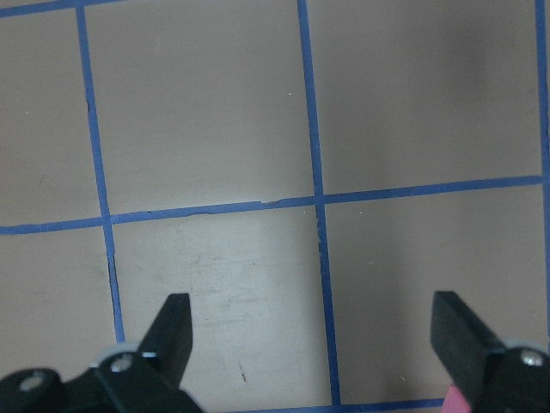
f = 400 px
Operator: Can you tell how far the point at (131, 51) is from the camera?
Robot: around 432 mm
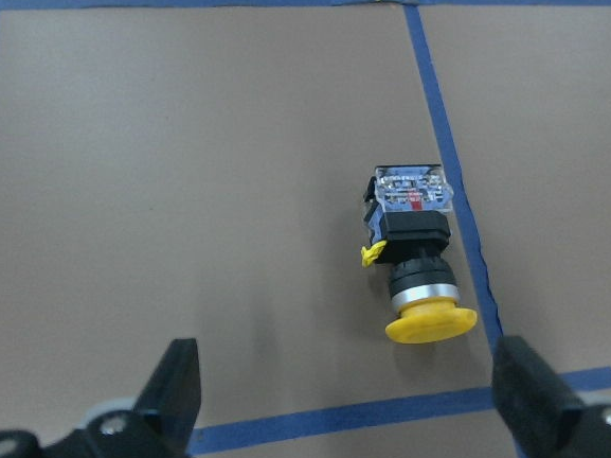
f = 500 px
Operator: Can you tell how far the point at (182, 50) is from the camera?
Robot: around 278 mm
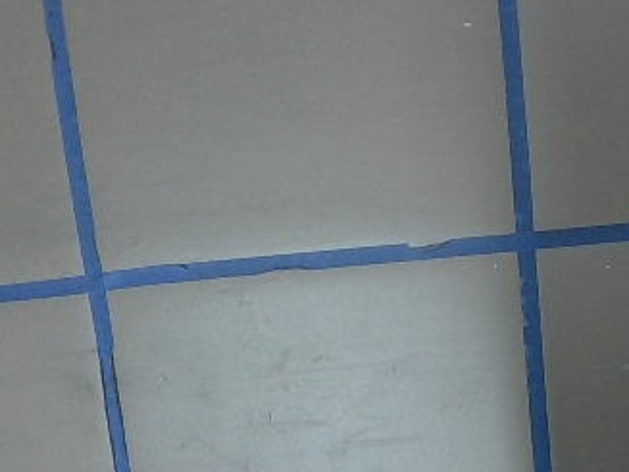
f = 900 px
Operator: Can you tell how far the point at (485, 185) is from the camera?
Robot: around 478 mm
